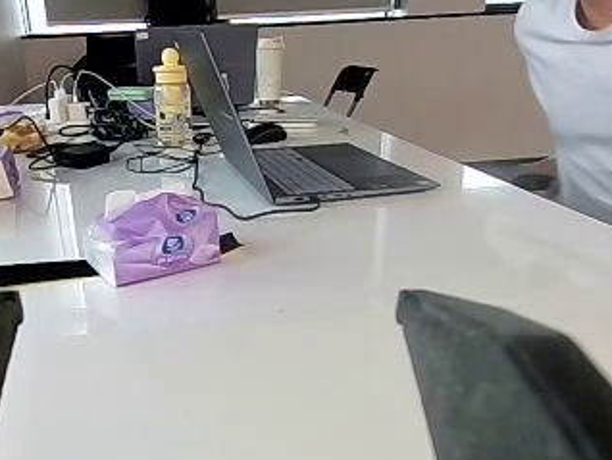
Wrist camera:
20 cm of clearance, enough for the purple tissue pack at 166,235? Format: JSON -> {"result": true}
What's the span of the purple tissue pack at 166,235 along its longest direction, in cm? Format: JSON -> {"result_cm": 13.5}
What's the z-distance of the purple tissue pack at 166,235 from the camera, in cm? Format: JSON -> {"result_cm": 57.0}
